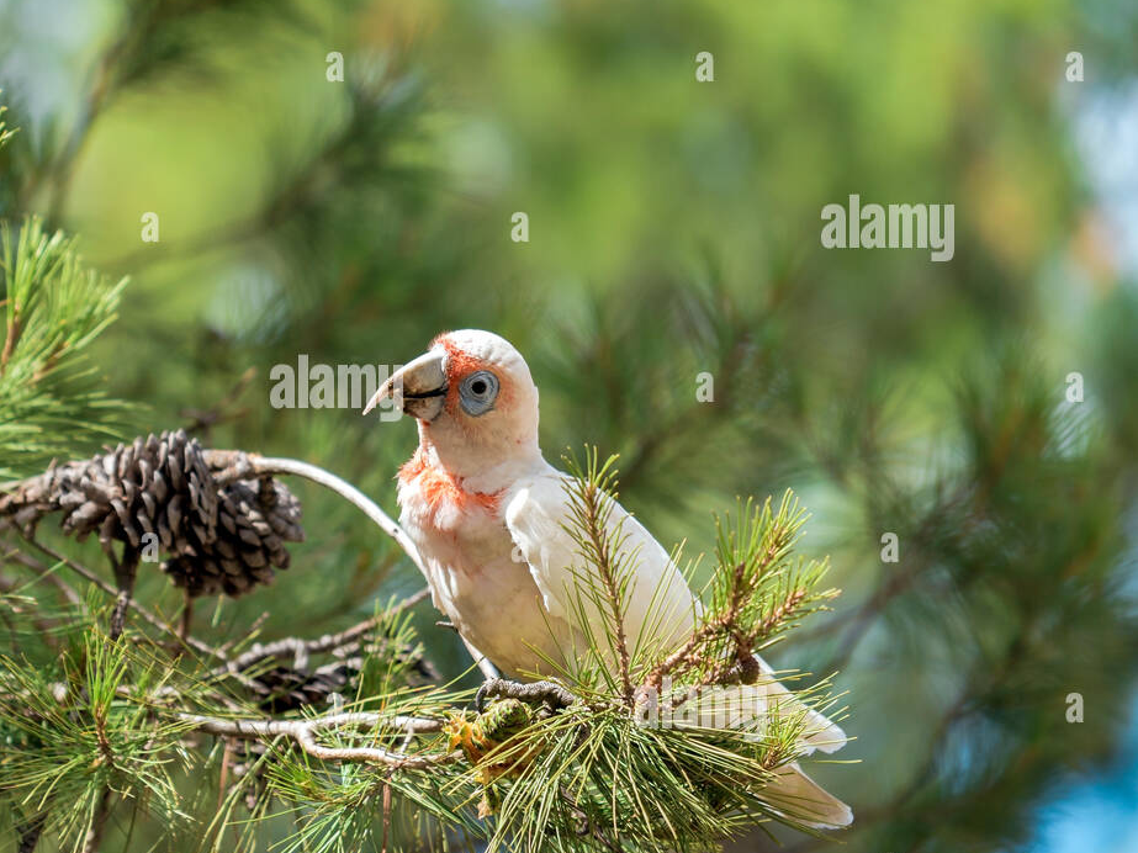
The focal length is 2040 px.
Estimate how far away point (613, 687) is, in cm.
91.7
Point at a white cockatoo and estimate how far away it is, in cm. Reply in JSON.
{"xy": [534, 551], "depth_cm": 107.8}
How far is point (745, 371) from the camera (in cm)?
155.5
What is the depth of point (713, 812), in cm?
92.1
